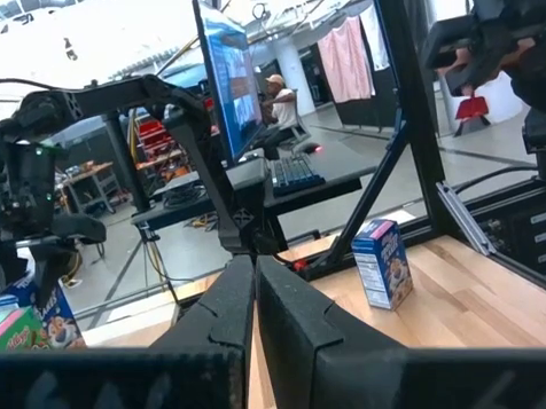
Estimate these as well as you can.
(1) How wide is the blue cereal box @ (379, 248) where the fingers would close on it in inches? Digits only.
Solution: 3.1
(2) Quick one: the green box @ (12, 332) or the blue cereal box @ (379, 248), which is farther out from the camera?
Solution: blue cereal box
(3) How long is the blue cereal box @ (379, 248) physically in inches? Digits only.
Solution: 5.4
